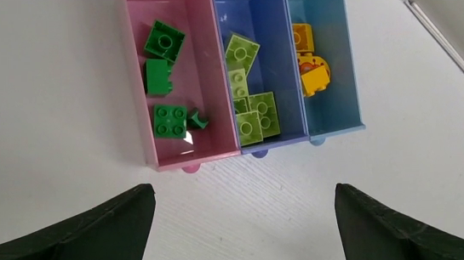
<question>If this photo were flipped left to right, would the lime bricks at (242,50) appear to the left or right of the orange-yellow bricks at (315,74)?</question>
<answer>right</answer>
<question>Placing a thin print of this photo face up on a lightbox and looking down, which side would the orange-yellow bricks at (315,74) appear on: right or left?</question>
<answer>right</answer>
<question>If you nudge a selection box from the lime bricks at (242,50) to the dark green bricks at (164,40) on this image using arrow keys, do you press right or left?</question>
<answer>left</answer>
